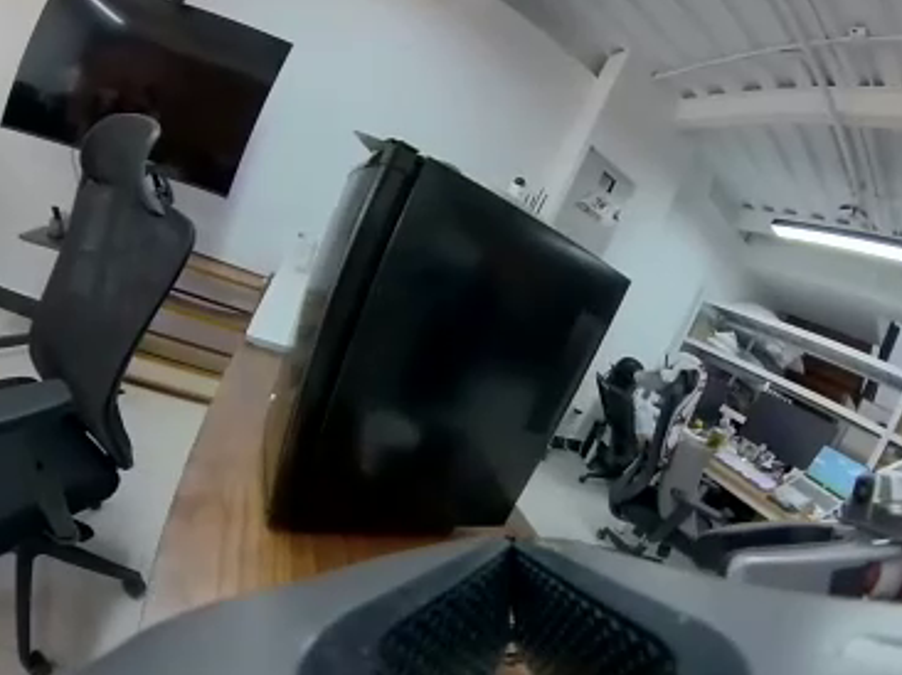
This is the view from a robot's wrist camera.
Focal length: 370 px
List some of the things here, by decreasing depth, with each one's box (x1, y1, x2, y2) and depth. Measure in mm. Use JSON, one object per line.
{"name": "computer monitor", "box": [693, 370, 732, 426], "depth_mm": 3163}
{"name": "black office chair", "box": [579, 357, 641, 483], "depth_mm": 2598}
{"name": "computer monitor", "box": [742, 394, 835, 468], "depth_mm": 2139}
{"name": "computer monitor", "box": [806, 446, 870, 500], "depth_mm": 1708}
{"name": "laptop", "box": [774, 446, 870, 517], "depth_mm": 1687}
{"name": "black mini fridge", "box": [264, 140, 628, 535], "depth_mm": 418}

